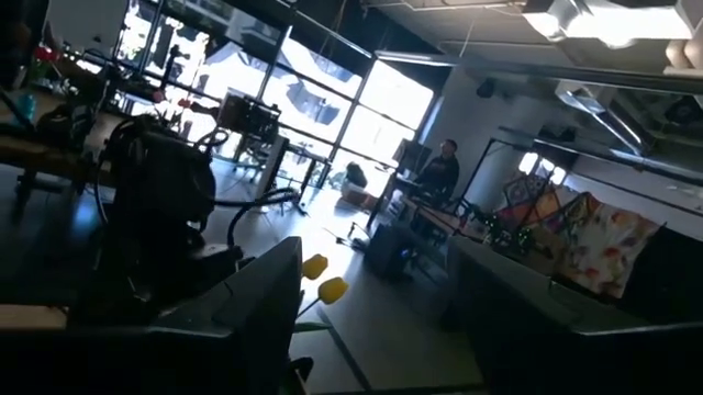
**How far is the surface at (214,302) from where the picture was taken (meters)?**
0.07 metres

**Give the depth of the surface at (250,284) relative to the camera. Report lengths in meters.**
0.07 metres

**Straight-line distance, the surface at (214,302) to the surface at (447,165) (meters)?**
4.44 metres

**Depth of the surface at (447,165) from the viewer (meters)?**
4.33 metres

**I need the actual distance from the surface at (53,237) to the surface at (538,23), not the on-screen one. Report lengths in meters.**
3.46 metres

